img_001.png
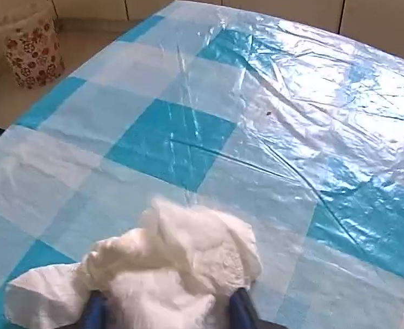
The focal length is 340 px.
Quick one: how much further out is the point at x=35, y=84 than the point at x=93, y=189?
85.6 cm.
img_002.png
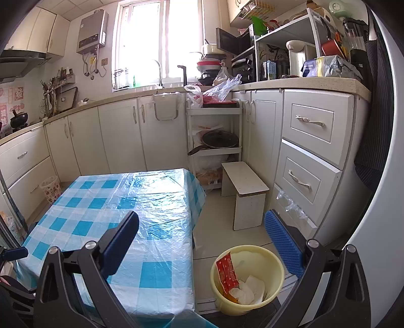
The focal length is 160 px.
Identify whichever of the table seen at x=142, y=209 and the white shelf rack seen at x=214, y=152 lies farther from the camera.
The white shelf rack.
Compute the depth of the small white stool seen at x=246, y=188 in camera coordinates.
76.1 cm.
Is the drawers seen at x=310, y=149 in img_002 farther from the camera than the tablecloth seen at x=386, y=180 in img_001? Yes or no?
Yes.
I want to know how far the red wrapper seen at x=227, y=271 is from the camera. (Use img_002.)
42.0 cm.
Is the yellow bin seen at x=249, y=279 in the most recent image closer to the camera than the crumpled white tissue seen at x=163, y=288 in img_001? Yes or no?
No.
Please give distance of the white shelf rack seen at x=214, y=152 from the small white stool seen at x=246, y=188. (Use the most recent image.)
38.7 cm.
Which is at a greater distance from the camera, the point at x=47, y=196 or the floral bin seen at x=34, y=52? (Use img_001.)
The floral bin seen at x=34, y=52.
